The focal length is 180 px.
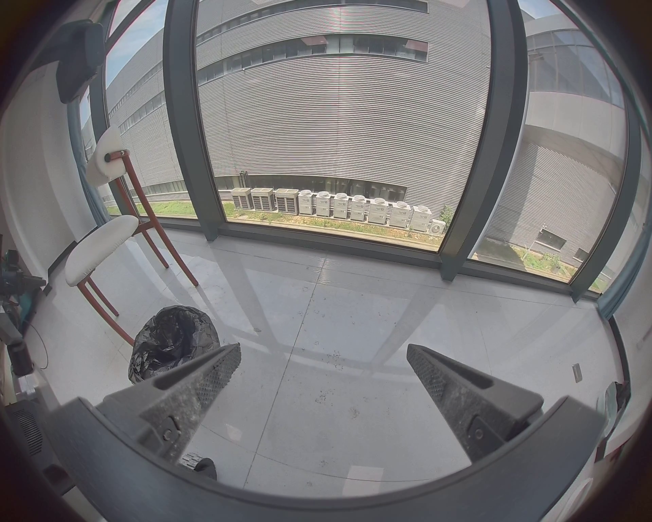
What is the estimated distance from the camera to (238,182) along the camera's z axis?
3.084 feet

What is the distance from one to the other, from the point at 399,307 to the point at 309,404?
0.494 meters

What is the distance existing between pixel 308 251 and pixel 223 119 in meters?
0.870

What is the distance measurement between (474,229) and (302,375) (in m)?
0.895

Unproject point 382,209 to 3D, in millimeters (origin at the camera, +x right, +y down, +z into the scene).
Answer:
(293, -267, 860)

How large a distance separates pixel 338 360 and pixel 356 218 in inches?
27.42

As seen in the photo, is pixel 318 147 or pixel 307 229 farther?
pixel 307 229

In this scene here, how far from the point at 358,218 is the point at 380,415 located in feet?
2.845

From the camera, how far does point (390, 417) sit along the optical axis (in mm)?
400

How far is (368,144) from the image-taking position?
2.227 ft

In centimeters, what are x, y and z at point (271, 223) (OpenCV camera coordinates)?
(-33.6, -24.4, 106.7)

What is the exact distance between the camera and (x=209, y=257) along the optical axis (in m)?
0.905

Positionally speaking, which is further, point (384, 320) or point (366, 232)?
point (366, 232)

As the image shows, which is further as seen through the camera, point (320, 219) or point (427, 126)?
point (320, 219)

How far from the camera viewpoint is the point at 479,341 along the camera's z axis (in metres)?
0.531

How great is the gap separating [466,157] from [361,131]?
0.482 meters

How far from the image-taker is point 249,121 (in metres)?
0.715

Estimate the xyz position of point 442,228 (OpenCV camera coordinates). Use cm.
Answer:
(63.1, -17.9, 82.7)

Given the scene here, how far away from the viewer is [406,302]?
0.699 meters

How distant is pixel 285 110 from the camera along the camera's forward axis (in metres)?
0.658

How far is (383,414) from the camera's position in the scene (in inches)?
16.12
